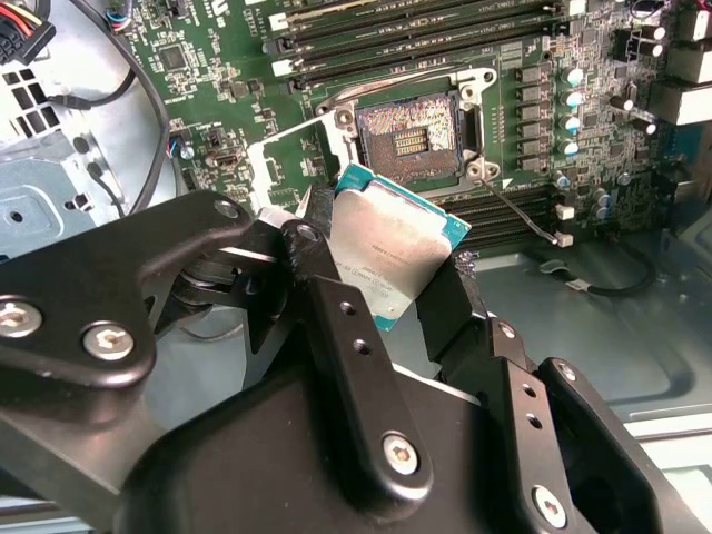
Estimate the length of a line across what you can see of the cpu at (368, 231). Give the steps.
Physical span ≈ 4.2 cm
Opposite edges: (333, 203), (429, 280)
Apparent span = sqrt((429 - 333)^2 + (280 - 203)^2) = 123 px
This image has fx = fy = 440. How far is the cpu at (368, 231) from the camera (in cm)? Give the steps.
Depth = focal length * physical span / apparent span = 440 * 4.2 / 123 = 15.0 cm
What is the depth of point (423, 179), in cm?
27.5
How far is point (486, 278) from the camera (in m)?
0.298
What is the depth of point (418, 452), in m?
0.065
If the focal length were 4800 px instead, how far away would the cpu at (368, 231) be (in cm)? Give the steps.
Depth = focal length * physical span / apparent span = 4800 * 4.2 / 123 = 163.9 cm
